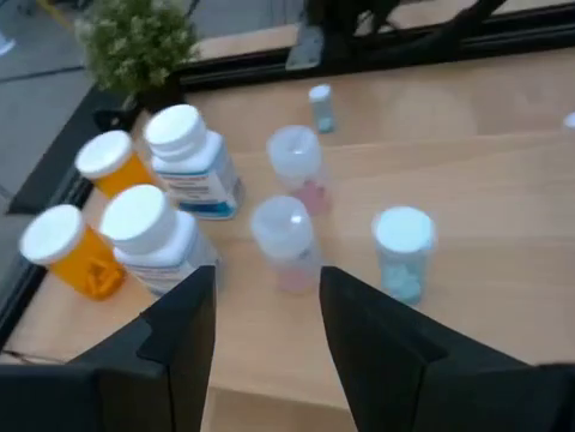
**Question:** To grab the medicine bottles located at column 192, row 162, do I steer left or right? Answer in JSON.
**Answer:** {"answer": "left"}

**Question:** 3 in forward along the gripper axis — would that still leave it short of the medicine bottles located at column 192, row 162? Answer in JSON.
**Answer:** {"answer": true}

